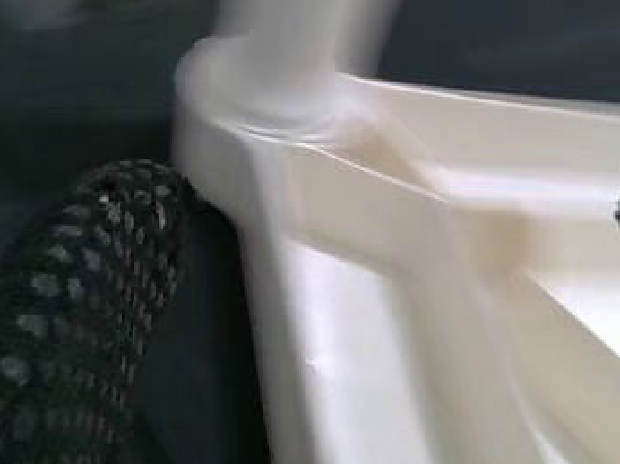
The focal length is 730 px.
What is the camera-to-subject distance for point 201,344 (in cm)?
18.4

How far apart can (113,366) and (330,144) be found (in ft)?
0.474

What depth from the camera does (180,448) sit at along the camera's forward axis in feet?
0.543

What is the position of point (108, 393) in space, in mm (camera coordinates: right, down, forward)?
(-19, 15, 72)

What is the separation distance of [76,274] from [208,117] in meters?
0.144

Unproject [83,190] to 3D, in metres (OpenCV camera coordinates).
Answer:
(-0.027, -0.005, 0.086)

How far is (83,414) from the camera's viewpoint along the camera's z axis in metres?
0.067

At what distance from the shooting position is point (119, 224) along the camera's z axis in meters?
0.081

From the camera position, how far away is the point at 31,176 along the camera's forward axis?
0.679ft

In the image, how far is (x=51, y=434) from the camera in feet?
0.207

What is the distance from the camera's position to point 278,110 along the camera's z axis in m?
0.205

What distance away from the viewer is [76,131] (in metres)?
0.222

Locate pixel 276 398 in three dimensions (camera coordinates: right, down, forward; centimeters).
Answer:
(-0.8, 3.9, 17.4)

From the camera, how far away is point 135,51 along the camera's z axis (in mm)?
255

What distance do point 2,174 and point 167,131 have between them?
5.0 centimetres
